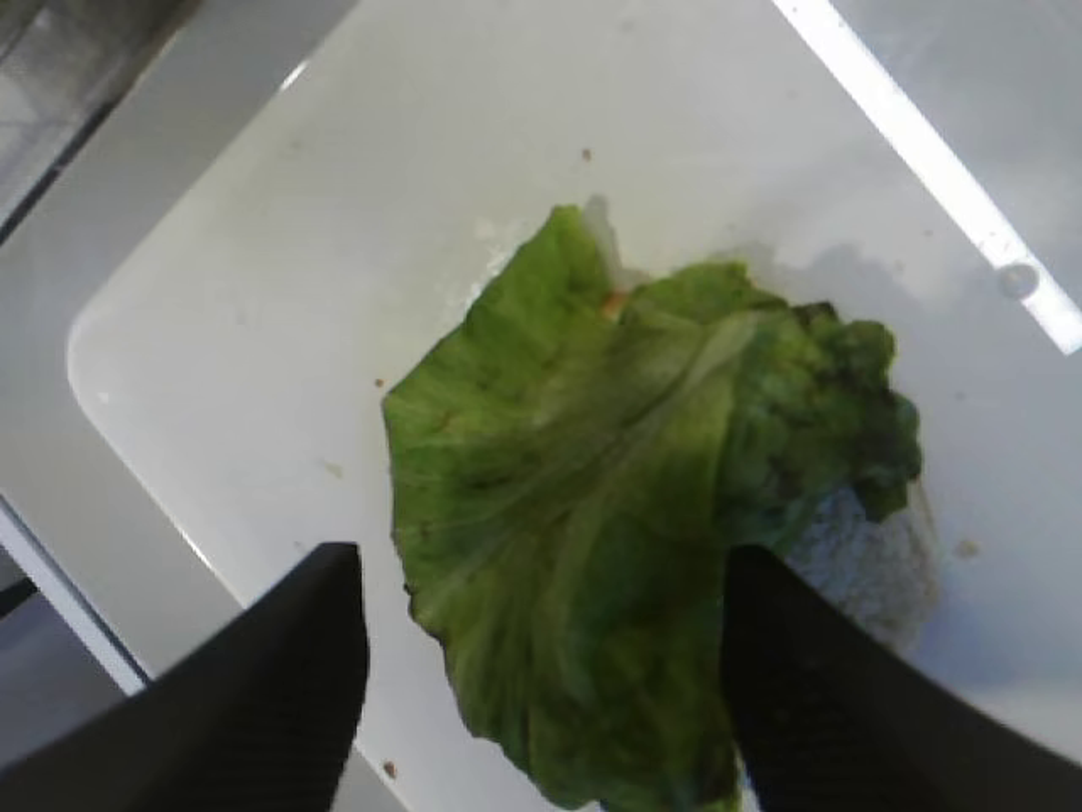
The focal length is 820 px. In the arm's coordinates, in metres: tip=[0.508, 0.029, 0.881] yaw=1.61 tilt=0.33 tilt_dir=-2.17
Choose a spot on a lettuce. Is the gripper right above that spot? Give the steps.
Lettuce: pixel (587, 452)
Going straight down, the gripper lands at: (556, 589)
Error right in the image ≈ 0.002 m
Error up in the image ≈ 0.018 m
Image right, in the arm's axes = (cos(yaw), sin(yaw)) = (cos(1.61), sin(1.61)) = (-0.039, 0.999)
Image up, in the arm's axes = (-sin(yaw), cos(yaw)) = (-0.999, -0.039)
Move = error right · image right + error up · image up = 0.002 · (-0.039, 0.999) + 0.018 · (-0.999, -0.039) = (-0.018, 0.001) m
Goal = tip + move = (0.508, 0.029) + (-0.018, 0.001) = (0.490, 0.030) m
Distance to move = √((-0.018)² + 0.001²) = 0.018 m
Lined up (within 0.02 m)? 0.018 < 0.02, so yes
